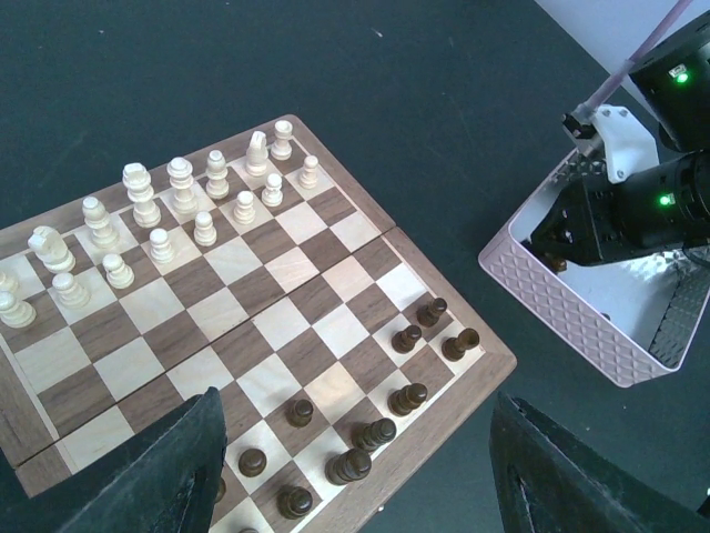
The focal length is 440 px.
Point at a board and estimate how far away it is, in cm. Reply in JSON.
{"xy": [277, 322], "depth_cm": 29.6}
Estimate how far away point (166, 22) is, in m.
0.444
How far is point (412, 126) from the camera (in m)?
0.459
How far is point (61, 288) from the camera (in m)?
0.249
